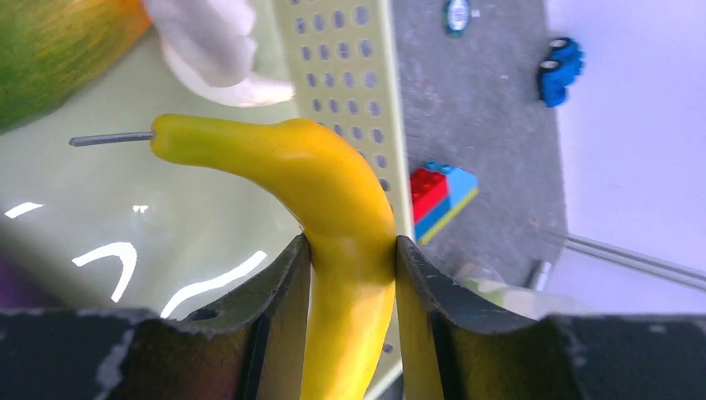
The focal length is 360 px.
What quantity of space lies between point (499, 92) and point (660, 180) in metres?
0.381

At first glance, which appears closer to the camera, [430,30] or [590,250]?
[430,30]

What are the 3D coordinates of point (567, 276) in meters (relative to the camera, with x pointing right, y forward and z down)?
(0.472, 0.808, 0.170)

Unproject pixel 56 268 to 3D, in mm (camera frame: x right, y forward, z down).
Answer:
(-141, 166, 31)

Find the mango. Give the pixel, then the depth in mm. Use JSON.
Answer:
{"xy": [51, 50], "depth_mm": 111}

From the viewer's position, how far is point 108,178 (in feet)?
0.562

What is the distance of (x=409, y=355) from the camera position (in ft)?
0.345

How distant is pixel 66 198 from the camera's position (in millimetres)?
162

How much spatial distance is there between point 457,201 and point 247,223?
209 millimetres

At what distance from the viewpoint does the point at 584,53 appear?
0.498 meters

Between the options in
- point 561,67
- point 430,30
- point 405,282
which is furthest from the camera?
point 561,67

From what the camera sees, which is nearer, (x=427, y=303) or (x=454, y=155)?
(x=427, y=303)

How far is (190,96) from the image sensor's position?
18.8 centimetres

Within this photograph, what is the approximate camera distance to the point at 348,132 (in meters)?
0.209

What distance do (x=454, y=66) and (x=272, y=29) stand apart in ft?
0.659

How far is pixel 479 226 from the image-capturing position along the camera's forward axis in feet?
1.551

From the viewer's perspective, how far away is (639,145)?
55.9 cm
